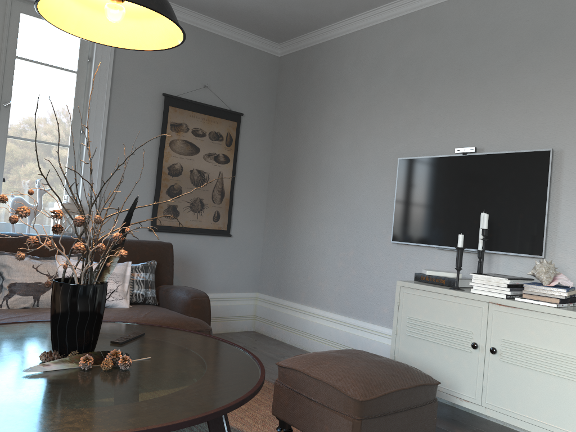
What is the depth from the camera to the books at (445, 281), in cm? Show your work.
Edges: (414, 277), (469, 285)
Real size across the view ≈ 32.8 cm
Apparent size = √((469 - 414)² + (285 - 277)²) = 56 px
Focal length ≈ 500 px
Distance from the camera = focal length · real size / apparent size = 500 · 32.8 / 56 = 292.9 cm
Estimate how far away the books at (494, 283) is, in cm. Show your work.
Edges: (471, 281), (523, 286)
Real size across the view ≈ 26.8 cm
Apparent size = √((523 - 471)² + (286 - 281)²) = 52 px
Distance from the camera = focal length · real size / apparent size = 500 · 26.8 / 52 = 257.7 cm
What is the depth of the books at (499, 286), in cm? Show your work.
Edges: (470, 284), (523, 286)
Real size across the view ≈ 27.5 cm
Apparent size = √((523 - 470)² + (286 - 284)²) = 53 px
Distance from the camera = focal length · real size / apparent size = 500 · 27.5 / 53 = 259.4 cm
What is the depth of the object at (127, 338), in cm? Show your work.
Edges: (111, 344), (144, 332)
Real size across the view ≈ 14.5 cm
Apparent size = √((144 - 111)² + (344 - 332)²) = 35 px
Distance from the camera = focal length · real size / apparent size = 500 · 14.5 / 35 = 207.1 cm
